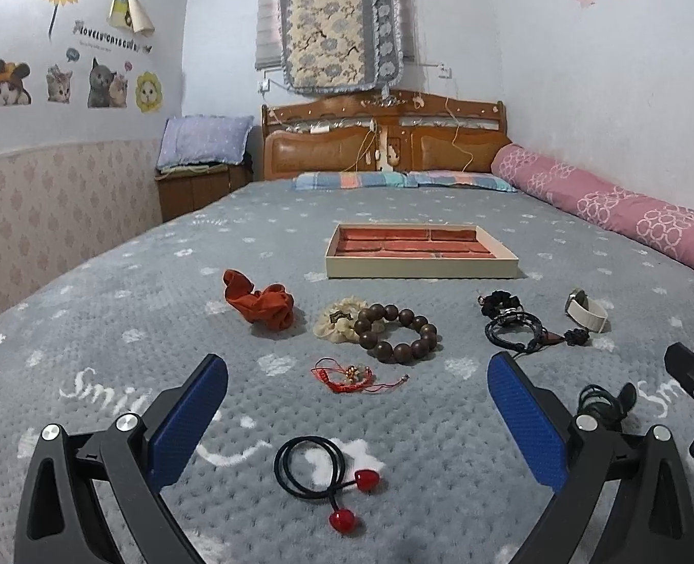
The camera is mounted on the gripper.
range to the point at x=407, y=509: 16 centimetres
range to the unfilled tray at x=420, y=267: 50 centimetres
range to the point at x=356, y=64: 184 centimetres
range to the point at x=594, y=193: 95 centimetres
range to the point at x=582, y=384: 24 centimetres
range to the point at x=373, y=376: 29 centimetres
